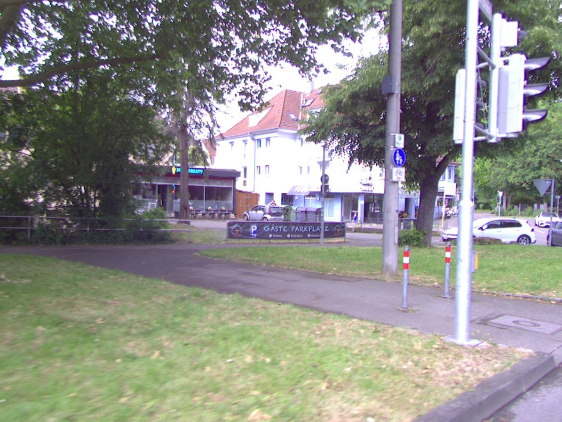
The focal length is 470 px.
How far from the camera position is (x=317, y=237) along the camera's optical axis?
23.9 meters

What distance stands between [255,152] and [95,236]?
112 feet

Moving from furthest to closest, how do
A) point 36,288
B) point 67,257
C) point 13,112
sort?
point 13,112
point 67,257
point 36,288

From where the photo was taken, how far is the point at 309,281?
9662 mm

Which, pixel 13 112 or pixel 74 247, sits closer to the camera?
pixel 74 247

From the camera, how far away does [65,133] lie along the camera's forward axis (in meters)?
15.6

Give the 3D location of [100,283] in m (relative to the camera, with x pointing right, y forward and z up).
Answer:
(-3.08, 7.68, -1.19)

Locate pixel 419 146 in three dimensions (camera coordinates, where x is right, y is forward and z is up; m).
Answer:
(5.71, 20.17, 2.59)

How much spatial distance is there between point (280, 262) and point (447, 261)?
4.72 meters

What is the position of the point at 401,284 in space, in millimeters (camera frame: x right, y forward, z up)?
(2420, 9791, -1431)

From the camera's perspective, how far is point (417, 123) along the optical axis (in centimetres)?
1953

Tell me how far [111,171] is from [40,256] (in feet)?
21.1

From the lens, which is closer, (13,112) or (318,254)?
(318,254)

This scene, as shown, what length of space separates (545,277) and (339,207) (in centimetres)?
3516

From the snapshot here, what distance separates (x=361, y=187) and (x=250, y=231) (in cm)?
2288

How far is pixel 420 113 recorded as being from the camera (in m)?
19.5

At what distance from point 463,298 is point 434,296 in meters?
0.45

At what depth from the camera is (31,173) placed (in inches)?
691

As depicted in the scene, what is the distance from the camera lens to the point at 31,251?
1382cm

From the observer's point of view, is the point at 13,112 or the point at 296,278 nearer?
the point at 296,278

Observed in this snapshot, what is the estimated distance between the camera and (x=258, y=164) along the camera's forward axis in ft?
166

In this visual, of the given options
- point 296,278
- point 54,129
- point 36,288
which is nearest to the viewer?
point 36,288

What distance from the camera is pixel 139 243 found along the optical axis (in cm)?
1856
